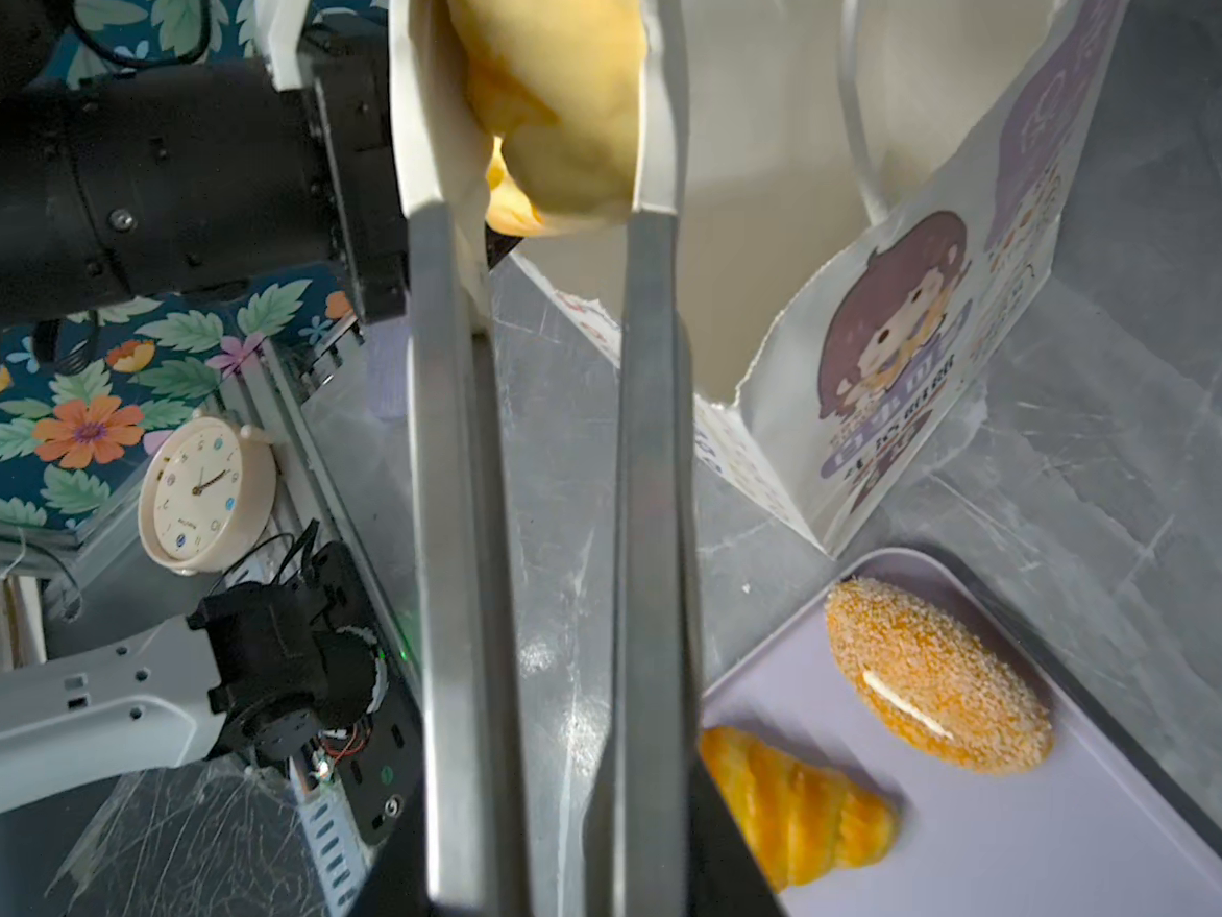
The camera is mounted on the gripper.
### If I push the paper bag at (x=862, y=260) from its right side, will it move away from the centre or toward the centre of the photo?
toward the centre

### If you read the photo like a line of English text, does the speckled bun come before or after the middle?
after

